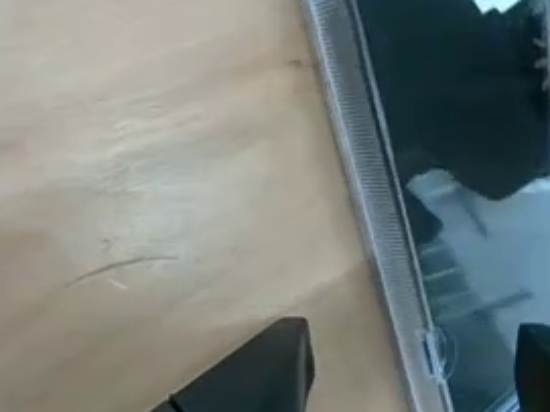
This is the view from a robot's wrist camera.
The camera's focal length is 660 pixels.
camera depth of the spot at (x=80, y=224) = 0.08 metres
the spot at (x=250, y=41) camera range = 0.09 metres
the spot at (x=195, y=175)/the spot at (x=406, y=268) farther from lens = The spot at (x=406, y=268)
